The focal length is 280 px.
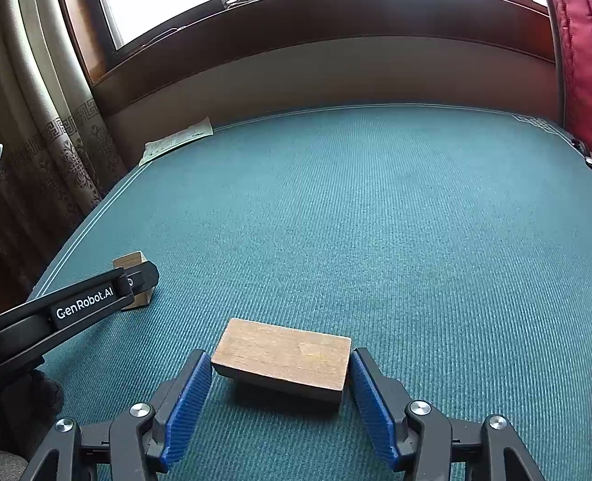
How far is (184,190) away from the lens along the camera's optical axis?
0.31m

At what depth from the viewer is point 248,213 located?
23.6 centimetres

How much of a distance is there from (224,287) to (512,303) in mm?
178

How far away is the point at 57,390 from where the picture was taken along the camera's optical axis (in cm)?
12.8

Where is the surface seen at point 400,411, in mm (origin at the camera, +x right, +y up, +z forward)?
(32, -49, 67)

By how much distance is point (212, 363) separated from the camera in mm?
110

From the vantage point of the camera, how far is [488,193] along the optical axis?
0.642 feet

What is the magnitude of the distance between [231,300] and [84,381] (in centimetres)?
12.5

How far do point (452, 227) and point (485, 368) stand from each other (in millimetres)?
103

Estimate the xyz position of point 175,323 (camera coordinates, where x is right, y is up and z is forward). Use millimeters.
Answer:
(-77, -51, 161)

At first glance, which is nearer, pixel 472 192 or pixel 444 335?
pixel 444 335

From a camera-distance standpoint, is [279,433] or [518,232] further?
[518,232]

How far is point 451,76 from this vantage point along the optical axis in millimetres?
396

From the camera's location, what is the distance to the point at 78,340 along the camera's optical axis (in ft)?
0.54

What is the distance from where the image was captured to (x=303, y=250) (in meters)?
0.19

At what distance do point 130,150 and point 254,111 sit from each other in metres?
0.37

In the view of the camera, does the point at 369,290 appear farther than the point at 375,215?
No

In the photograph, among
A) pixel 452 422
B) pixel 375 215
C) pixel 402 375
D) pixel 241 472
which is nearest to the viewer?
pixel 452 422

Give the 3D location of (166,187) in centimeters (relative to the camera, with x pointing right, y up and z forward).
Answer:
(-16.5, 7.3, 33.2)

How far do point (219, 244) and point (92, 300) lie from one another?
0.405 ft

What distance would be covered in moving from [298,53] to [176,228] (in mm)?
409

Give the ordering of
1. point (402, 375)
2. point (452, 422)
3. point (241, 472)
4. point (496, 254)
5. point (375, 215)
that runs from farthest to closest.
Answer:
point (375, 215), point (496, 254), point (402, 375), point (241, 472), point (452, 422)

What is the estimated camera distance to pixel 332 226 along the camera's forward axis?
0.653 feet
